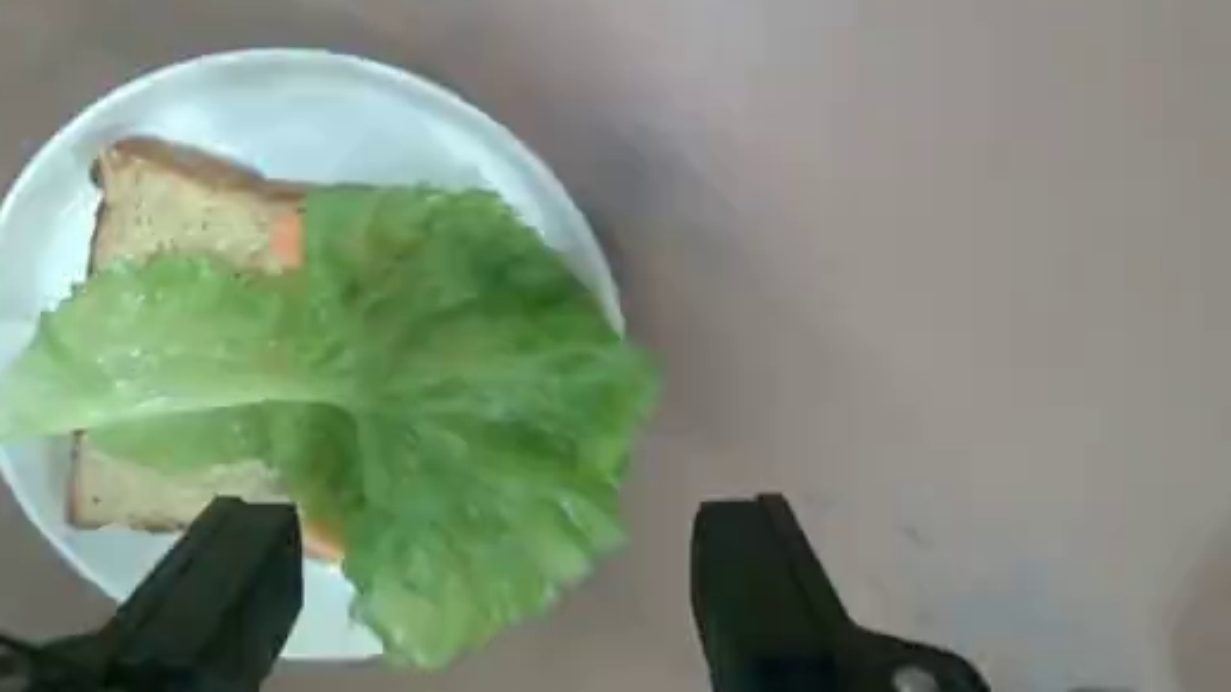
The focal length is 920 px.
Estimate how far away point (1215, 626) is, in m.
0.309
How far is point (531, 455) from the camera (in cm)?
24.8
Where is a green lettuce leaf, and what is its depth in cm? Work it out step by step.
Location: (390, 386)
Edge pixels: (127, 259), (618, 519)
Span in pixels = √((618 − 127)² + (519 − 259)²) = 556 px
True span ≈ 14.8 cm
Distance from the camera = focal length × true span / span in pixels = 920 × 14.8 / 556 = 24.5 cm
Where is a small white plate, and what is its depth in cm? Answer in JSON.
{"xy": [272, 84], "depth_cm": 24.7}
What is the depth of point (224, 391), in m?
0.232
